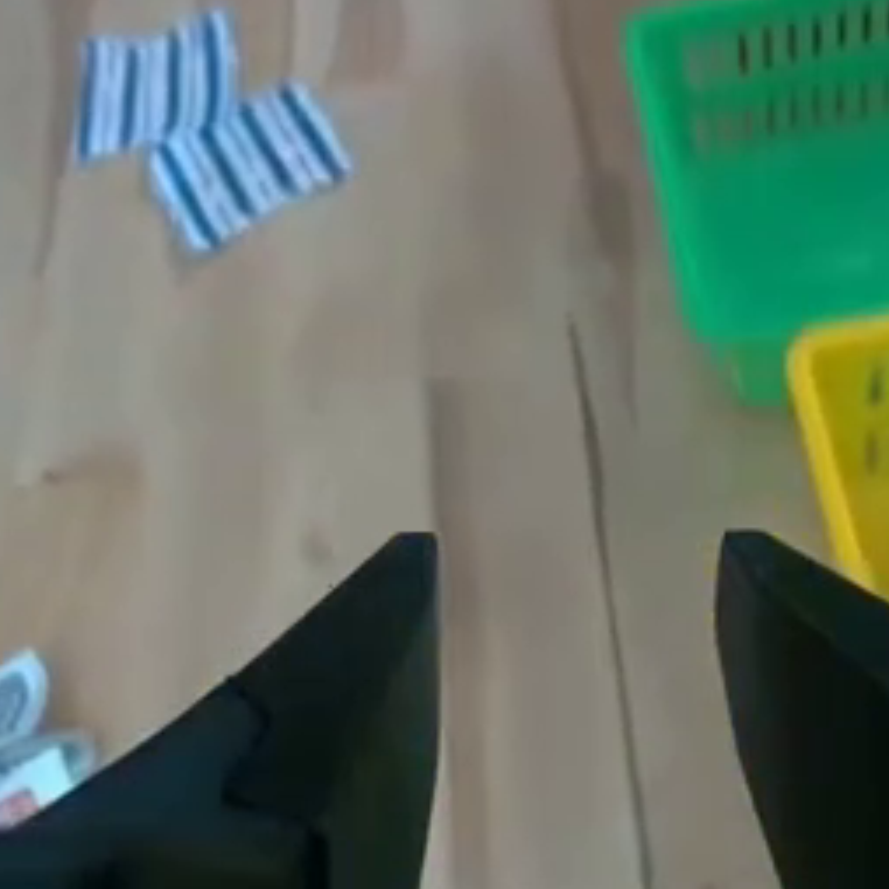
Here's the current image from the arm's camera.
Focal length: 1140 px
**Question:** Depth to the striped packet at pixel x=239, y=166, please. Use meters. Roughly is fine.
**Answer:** 0.40 meters.

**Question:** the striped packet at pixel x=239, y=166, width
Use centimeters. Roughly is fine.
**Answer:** 6 centimeters.

